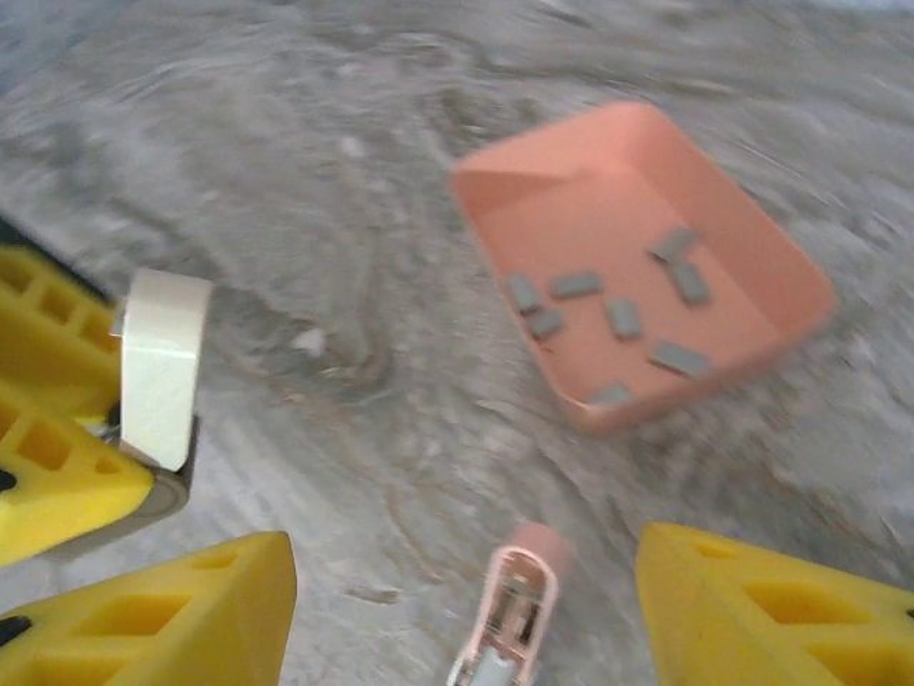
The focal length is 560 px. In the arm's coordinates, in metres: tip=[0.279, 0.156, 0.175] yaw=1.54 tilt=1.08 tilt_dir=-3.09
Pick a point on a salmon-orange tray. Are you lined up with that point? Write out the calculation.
Salmon-orange tray: pixel (629, 166)
Where the gripper would land if lowered straight down: (523, 656)
Gap right in the image ≈ 0.091 m
Gap up in the image ≈ 0.277 m
Image right, in the arm's axes = (cos(yaw), sin(yaw)) = (cos(1.54), sin(1.54)) = (0.031, 1.000)
Image up, in the arm's axes = (-sin(yaw), cos(yaw)) = (-1.000, 0.031)
Move = gap right × image right + gap up × image up = 0.091 × (0.031, 1.000) + 0.277 × (-1.000, 0.031) = (-0.274, 0.100) m
Target = tip + move = (0.279, 0.156) + (-0.274, 0.100) = (0.005, 0.256) m
Distance to move = √((-0.274)² + 0.100²) = 0.292 m
Lined up (within 0.02 m)? 0.292 ≥ 0.02, so no
